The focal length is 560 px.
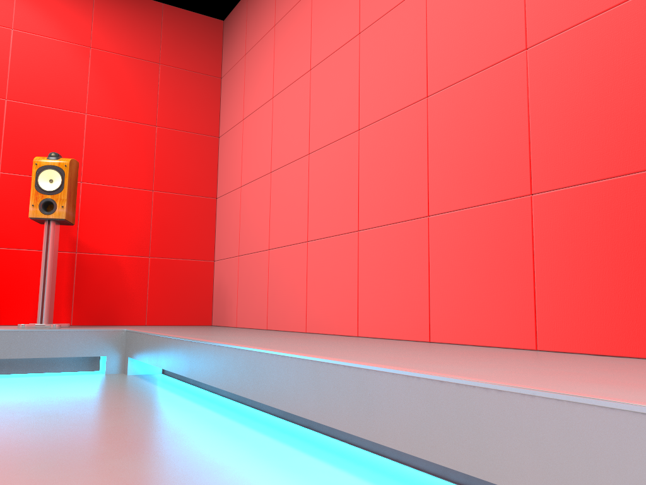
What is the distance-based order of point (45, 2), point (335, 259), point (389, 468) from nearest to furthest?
point (389, 468)
point (335, 259)
point (45, 2)

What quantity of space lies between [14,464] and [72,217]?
95.8 inches

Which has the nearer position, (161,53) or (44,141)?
(44,141)

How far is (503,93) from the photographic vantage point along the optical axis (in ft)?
6.43

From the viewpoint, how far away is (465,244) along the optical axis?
206cm

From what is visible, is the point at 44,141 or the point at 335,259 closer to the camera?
the point at 335,259

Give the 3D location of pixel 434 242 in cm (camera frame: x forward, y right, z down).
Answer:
(221, 44, 0)

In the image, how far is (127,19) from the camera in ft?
13.9

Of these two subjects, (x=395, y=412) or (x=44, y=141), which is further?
(x=44, y=141)

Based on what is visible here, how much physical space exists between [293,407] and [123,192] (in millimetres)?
3082

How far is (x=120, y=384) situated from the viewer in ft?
8.92

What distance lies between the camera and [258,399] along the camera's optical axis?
1627mm

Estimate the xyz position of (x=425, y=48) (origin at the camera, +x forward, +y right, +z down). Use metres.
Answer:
(2.35, 0.43, -0.81)

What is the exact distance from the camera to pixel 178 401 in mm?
2246

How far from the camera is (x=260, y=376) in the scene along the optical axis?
162cm

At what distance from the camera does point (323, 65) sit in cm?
310

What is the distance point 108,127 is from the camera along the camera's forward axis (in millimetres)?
4071

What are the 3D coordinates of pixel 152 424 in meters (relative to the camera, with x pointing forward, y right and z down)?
(1.79, -0.54, 0.58)

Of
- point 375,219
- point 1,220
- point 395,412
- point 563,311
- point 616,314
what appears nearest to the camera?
point 395,412

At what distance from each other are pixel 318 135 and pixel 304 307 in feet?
3.13

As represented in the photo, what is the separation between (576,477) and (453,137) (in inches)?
62.6

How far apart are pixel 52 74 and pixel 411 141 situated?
284 centimetres

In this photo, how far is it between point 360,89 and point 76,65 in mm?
2370
